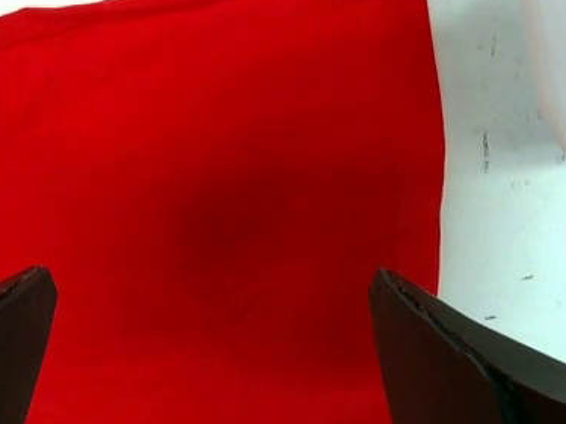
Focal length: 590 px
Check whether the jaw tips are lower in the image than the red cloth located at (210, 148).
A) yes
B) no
A) yes
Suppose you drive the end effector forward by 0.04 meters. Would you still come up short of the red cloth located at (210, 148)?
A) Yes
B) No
A) Yes
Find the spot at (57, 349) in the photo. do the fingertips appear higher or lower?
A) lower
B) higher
B) higher
